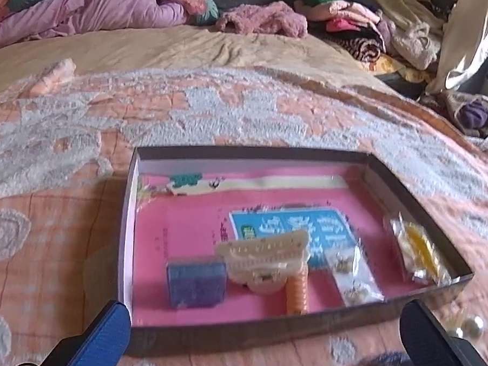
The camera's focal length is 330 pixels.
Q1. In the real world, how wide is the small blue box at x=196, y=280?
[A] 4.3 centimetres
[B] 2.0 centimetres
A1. [A]

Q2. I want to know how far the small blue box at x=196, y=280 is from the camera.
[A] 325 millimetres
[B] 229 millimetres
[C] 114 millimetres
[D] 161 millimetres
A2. [B]

